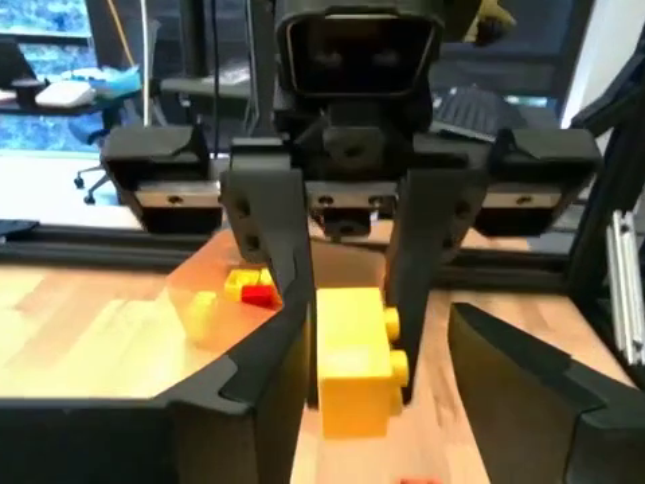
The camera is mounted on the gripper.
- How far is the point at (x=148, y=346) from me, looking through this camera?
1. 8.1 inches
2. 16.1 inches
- 2
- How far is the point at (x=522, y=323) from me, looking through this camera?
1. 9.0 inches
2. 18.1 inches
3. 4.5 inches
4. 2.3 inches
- 2
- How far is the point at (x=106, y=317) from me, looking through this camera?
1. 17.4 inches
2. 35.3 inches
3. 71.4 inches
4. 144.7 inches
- 1
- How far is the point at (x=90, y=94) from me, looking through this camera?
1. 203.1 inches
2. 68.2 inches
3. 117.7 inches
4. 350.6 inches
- 2
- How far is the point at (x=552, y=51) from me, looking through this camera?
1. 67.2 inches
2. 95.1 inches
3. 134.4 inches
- 2
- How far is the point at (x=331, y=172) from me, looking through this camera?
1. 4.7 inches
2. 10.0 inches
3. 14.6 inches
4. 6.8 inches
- 4
